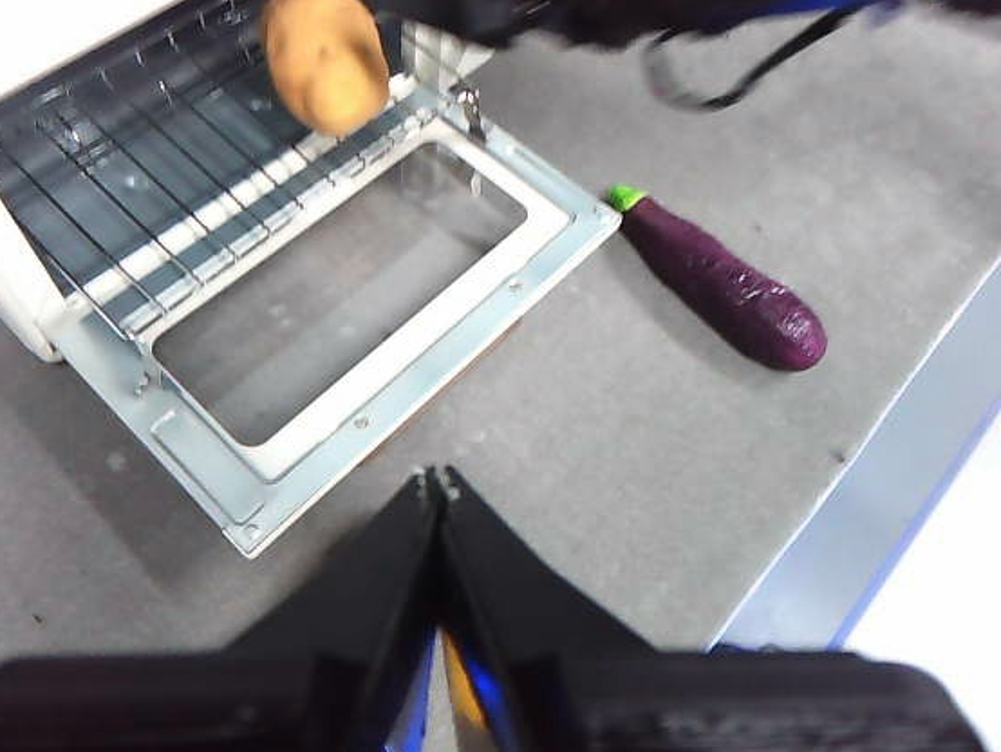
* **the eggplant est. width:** 1.6 inches
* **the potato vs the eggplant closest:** The potato
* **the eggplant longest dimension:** 6.5 inches
